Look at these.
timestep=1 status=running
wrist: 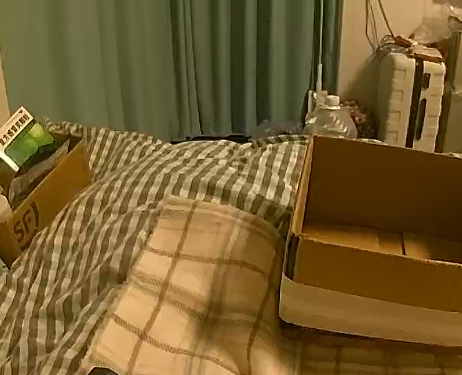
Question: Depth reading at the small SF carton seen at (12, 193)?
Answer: 51.0cm or so.

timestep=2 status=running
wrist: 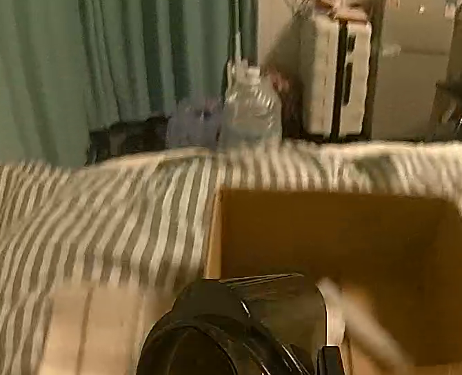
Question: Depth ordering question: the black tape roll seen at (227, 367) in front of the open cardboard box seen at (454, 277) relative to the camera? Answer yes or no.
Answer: yes

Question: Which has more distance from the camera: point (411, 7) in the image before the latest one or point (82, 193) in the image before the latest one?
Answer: Farther: point (411, 7) in the image before the latest one

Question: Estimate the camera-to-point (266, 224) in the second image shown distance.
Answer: I'd say 38.4cm.

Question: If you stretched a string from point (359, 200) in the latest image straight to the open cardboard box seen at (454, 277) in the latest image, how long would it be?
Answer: About 11.2cm apart.

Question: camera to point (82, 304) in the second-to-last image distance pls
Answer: It's about 37.8cm away.

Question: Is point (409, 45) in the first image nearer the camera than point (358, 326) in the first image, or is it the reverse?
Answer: Point (358, 326) in the first image is nearer.

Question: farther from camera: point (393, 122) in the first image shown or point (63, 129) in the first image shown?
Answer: That would be point (393, 122) in the first image shown.

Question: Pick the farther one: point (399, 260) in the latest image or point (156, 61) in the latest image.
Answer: Point (156, 61) in the latest image is deeper.

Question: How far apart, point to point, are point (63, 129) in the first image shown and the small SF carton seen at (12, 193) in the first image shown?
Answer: Best guess: 30.4cm.

